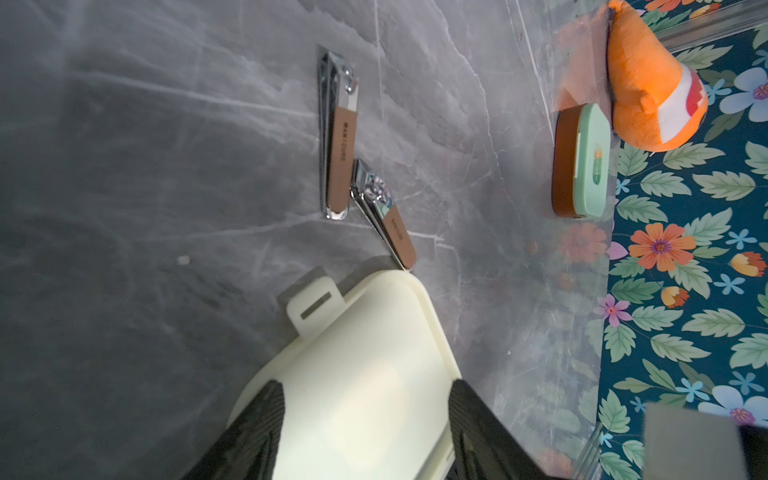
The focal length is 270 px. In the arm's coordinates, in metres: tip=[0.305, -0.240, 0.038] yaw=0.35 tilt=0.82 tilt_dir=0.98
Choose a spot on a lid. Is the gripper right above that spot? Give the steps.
Lid: pixel (361, 332)
Where the gripper would land: (333, 367)
Error right in the image ≈ 0.015 m
Error up in the image ≈ 0.011 m
Image right, in the arm's axes = (cos(yaw), sin(yaw)) = (cos(0.35), sin(0.35)) = (0.939, 0.343)
Image up, in the arm's axes = (-sin(yaw), cos(yaw)) = (-0.343, 0.939)
Move = error right × image right + error up × image up = 0.015 × (0.939, 0.343) + 0.011 × (-0.343, 0.939) = (0.010, 0.015) m
Goal = tip + move = (0.305, -0.240) + (0.010, 0.015) = (0.315, -0.225) m
Distance to move = √(0.010² + 0.015²) = 0.018 m
Lined up (within 0.02 m)? 0.018 < 0.02, so yes
